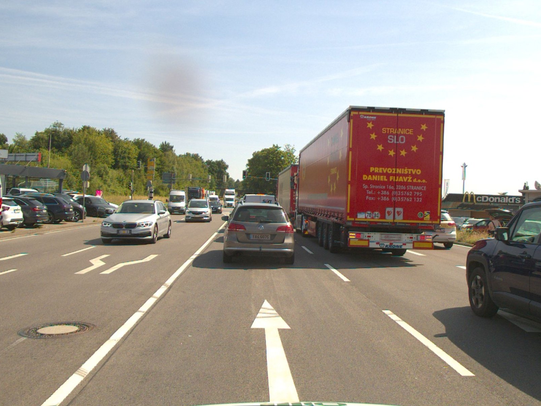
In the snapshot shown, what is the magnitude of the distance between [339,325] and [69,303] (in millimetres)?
4008

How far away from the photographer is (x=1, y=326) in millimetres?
6437

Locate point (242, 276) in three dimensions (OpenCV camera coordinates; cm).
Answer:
(-56, 141, 1104)

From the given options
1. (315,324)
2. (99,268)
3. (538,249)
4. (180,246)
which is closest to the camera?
(538,249)

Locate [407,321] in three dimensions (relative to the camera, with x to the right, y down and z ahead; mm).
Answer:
(1781, 1473, 7092)

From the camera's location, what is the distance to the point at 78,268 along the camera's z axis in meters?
12.2

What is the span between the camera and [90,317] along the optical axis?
23.2 feet

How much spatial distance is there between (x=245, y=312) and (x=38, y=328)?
259 centimetres

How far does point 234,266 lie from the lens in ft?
41.5

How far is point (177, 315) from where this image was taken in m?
7.18

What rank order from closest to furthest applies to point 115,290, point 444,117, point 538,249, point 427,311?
point 538,249
point 427,311
point 115,290
point 444,117

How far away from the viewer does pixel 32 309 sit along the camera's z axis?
7.57m

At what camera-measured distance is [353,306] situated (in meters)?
8.14

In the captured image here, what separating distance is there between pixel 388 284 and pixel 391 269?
8.24ft

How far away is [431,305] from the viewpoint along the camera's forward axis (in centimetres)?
831

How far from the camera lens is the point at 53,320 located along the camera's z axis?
6761 millimetres

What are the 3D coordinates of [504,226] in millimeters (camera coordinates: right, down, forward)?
(2919, 273, 6772)

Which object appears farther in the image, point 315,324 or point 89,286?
point 89,286

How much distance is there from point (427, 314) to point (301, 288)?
2535mm

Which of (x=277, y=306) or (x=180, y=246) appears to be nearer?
(x=277, y=306)

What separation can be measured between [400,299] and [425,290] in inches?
52.6

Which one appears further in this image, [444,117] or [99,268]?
[444,117]

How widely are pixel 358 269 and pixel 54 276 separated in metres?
6.65
